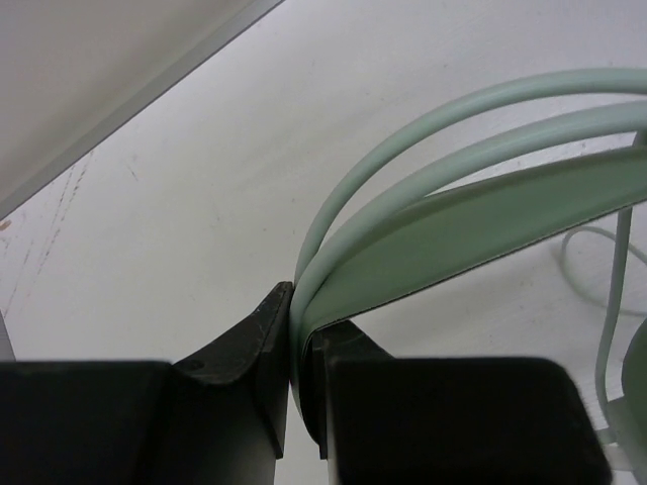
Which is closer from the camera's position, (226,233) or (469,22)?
(469,22)

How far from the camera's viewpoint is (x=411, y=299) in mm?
374

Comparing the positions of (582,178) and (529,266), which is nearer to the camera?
(582,178)

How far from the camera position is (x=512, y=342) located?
0.34 m

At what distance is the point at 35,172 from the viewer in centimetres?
54.5

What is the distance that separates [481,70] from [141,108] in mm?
394

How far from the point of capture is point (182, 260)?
45.9 centimetres

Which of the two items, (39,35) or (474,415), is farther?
(39,35)

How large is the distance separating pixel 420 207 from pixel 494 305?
0.916 feet

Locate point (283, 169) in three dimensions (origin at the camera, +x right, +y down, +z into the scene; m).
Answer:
(-0.045, -0.084, 0.420)

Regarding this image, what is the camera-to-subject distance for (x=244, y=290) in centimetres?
43.2

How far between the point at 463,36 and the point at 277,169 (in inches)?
8.65

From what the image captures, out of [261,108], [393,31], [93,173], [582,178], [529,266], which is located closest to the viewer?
[582,178]

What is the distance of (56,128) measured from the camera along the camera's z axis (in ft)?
1.68

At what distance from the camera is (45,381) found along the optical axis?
0.107 ft

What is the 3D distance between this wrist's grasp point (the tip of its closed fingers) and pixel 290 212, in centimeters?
27.4

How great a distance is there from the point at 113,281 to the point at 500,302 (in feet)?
1.46

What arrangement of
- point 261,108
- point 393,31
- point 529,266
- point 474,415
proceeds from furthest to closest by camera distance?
1. point 261,108
2. point 393,31
3. point 529,266
4. point 474,415

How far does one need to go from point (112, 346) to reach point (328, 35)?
17.42 inches

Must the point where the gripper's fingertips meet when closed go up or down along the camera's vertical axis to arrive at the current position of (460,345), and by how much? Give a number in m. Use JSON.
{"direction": "down", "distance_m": 0.072}

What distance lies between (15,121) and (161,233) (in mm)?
225

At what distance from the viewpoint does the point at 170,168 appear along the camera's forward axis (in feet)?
1.53

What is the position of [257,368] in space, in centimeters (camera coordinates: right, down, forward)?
(-1.3, 2.2, 7.3)

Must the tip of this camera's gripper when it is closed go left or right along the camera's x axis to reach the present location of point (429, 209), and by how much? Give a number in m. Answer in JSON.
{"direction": "right", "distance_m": 0.034}

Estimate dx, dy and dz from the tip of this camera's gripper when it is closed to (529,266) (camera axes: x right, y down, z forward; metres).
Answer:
(0.183, 0.000, 0.193)

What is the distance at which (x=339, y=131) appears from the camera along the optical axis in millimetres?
401

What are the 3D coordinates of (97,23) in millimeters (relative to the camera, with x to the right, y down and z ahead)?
(-236, -232, 404)
